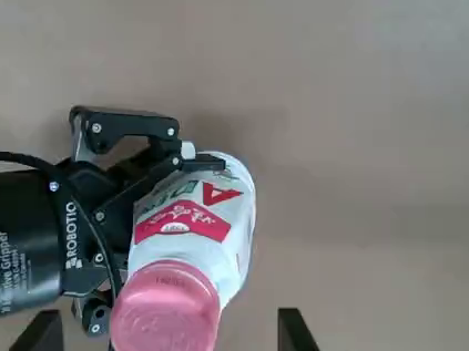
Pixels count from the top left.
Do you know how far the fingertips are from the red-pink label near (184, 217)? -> 61 mm
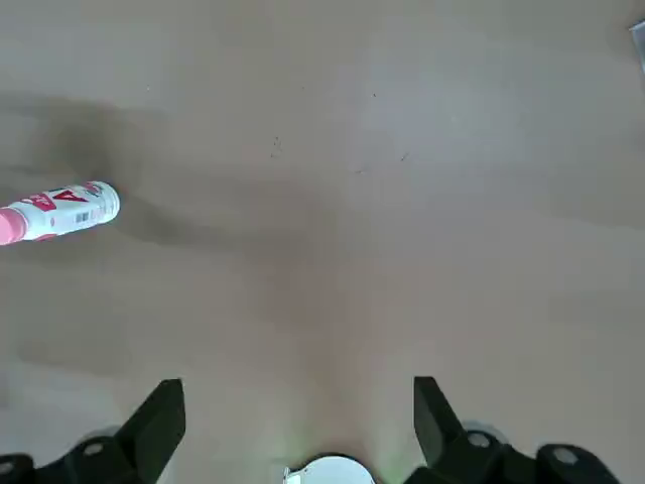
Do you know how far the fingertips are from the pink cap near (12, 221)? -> 445 mm
